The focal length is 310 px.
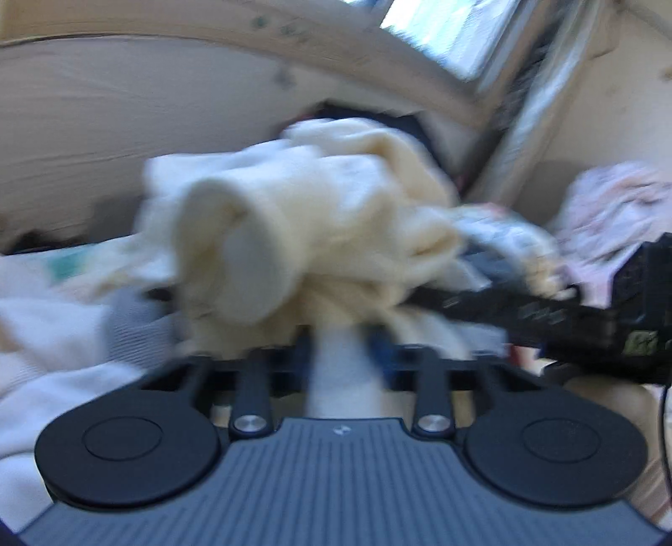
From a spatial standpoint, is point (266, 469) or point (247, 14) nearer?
point (266, 469)

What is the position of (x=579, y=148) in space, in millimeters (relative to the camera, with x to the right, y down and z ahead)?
(1261, -600, 1214)

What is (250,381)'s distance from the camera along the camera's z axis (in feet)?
0.25

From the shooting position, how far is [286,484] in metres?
0.04

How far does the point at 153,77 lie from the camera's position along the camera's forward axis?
0.44 meters

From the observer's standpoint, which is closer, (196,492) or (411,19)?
(196,492)

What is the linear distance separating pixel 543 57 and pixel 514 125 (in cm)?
39.1

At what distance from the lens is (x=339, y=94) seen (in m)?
0.75

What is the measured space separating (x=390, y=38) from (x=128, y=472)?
93.8 cm

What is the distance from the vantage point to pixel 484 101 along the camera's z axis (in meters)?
1.15

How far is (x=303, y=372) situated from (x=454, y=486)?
0.06 metres

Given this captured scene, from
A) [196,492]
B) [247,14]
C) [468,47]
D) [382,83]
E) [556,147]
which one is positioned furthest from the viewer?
[556,147]

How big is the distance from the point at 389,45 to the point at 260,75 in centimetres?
38.1

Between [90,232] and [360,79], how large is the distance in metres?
0.79

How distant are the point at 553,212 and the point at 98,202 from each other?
183.9cm

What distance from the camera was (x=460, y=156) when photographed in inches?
52.32

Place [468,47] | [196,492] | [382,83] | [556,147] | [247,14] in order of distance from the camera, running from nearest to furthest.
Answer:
[196,492] < [247,14] < [382,83] < [468,47] < [556,147]

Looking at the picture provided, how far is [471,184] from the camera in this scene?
1.37 m

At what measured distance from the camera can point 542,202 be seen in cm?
138.6

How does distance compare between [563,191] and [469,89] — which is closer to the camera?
[469,89]

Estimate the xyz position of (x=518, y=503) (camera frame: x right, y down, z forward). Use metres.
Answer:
(0.031, 0.042, 0.035)

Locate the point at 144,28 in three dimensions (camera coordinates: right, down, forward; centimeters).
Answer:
(-35.2, -42.1, 36.0)

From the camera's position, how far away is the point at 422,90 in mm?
901
